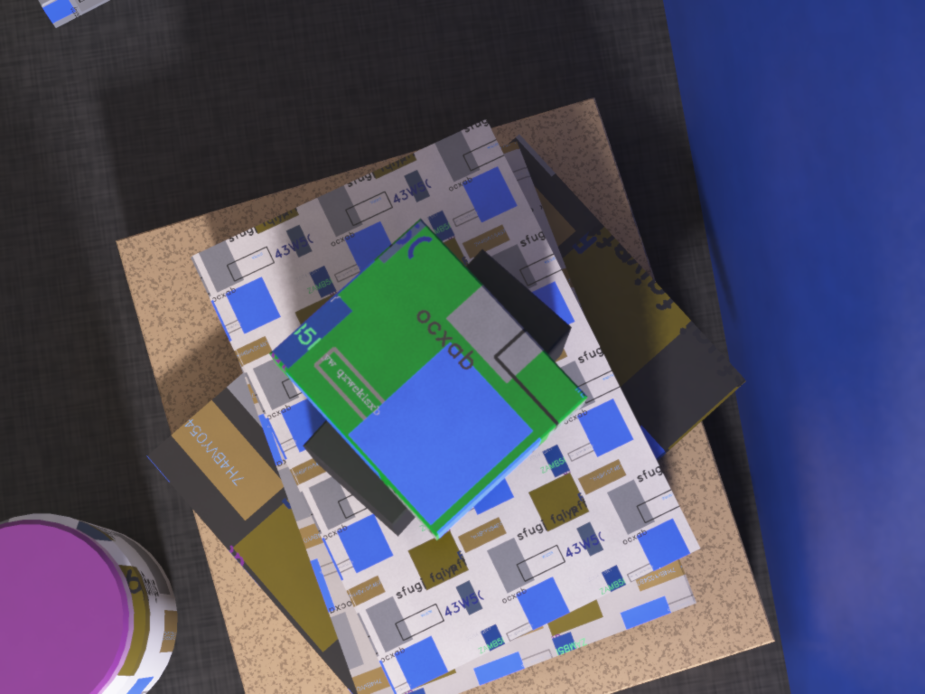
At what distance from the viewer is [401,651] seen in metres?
0.706

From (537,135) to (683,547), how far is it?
211 millimetres

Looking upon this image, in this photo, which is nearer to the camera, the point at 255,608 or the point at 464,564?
the point at 464,564

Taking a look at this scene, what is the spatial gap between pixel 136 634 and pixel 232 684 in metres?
0.101

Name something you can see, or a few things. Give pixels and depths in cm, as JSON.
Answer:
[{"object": "box", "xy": [428, 378], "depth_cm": 62.6}]

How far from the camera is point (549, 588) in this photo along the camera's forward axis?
0.710 m

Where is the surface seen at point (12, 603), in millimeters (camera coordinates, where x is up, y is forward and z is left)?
(-102, 717, 179)

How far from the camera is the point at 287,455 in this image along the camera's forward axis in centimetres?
71.8

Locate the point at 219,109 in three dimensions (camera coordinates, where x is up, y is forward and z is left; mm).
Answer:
(114, 865, 117)

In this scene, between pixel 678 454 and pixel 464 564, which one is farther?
pixel 678 454

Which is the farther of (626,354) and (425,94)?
(425,94)

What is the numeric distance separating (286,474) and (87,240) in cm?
18.1

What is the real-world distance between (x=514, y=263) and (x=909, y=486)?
21.9 centimetres

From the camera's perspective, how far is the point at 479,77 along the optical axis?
868 millimetres

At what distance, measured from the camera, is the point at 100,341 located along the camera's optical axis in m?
0.847

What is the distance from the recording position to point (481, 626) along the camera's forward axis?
27.85 inches

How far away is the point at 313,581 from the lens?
771mm

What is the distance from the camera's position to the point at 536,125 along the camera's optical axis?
81.9 cm
